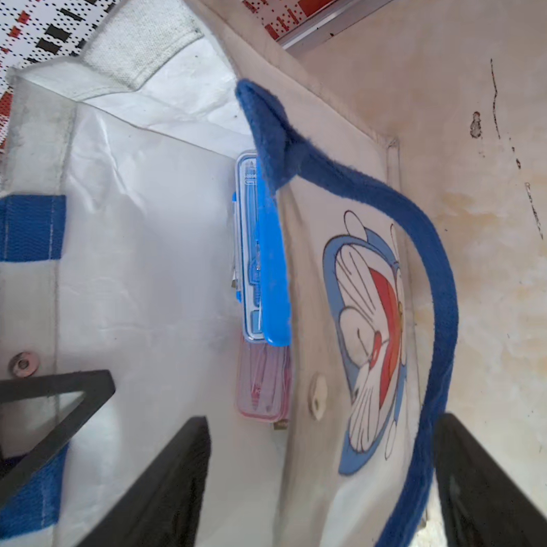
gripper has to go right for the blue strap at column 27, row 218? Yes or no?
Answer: no
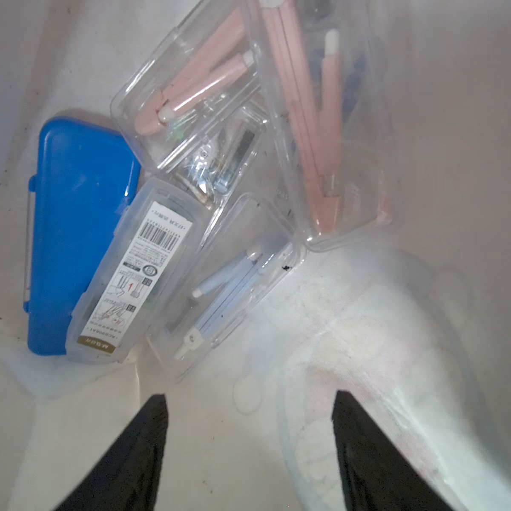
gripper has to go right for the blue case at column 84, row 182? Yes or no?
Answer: no
